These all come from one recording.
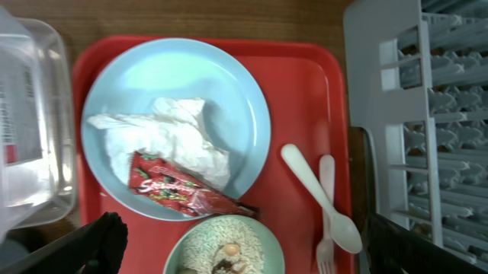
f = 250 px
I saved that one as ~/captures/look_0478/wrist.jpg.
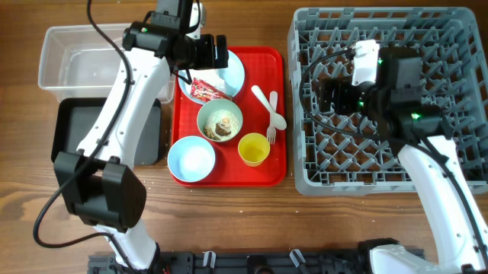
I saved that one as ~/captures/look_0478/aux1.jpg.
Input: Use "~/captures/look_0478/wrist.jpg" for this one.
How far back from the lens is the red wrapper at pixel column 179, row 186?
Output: ~24.1 cm
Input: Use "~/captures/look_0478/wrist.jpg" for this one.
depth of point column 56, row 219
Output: ~23.5 cm
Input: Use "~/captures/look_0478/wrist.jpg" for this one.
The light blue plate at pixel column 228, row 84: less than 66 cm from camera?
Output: yes
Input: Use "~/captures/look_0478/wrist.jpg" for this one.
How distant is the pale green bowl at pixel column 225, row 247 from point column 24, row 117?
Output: ~21.5 cm
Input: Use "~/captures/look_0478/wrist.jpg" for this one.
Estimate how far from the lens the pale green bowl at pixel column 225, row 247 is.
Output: ~26.9 cm
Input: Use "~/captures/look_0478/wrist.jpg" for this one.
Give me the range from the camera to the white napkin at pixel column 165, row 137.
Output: ~22.3 cm
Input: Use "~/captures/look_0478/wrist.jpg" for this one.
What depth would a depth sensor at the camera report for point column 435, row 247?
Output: ~6.6 cm
